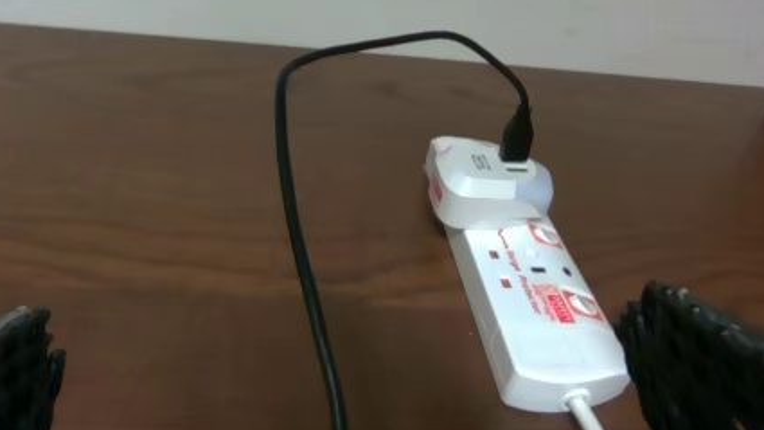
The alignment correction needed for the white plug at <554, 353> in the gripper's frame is 10.8 cm to the right and 13.1 cm down.
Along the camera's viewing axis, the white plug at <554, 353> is 26.9 cm out.
